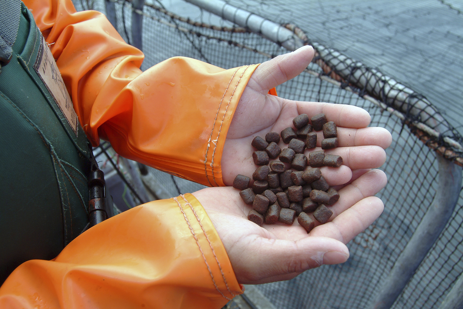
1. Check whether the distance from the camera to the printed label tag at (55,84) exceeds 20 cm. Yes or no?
yes
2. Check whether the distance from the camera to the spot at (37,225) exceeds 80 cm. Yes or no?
no
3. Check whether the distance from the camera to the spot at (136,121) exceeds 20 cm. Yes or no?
yes
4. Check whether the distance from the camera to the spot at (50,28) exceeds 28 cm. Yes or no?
yes
